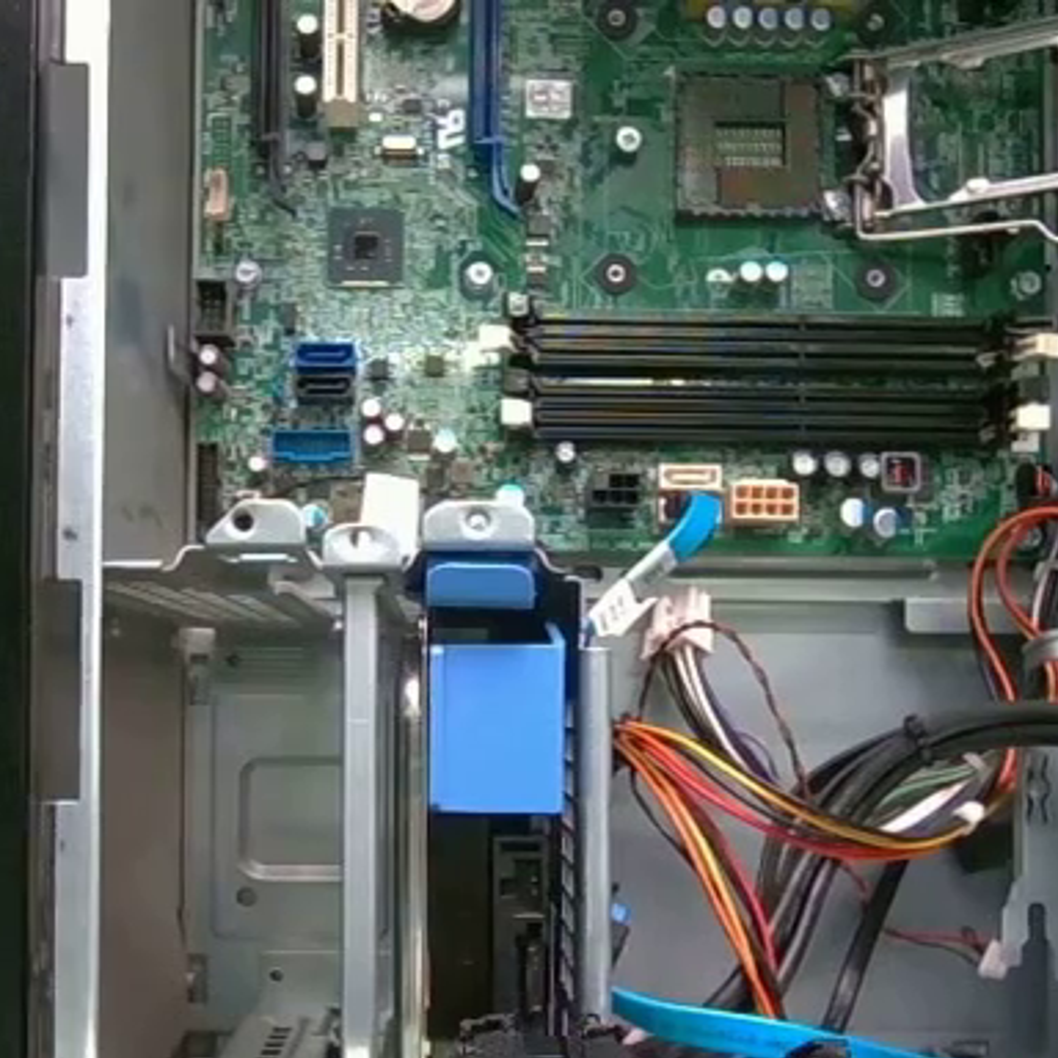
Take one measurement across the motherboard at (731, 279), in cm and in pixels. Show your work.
Actual size ~ 24.5 cm
Edge pixels: (199, 279), (1045, 279)
Size in the image = 1045 - 199 = 846 px
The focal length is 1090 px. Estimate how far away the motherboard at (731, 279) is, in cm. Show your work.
Depth = focal length * actual size / size in the image = 1090 * 24.5 / 846 = 31.6 cm
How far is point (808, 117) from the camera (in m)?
0.315
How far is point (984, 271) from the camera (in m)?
0.315
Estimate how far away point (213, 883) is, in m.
0.323
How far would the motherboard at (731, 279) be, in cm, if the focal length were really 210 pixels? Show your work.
Depth = focal length * actual size / size in the image = 210 * 24.5 / 846 = 6.1 cm
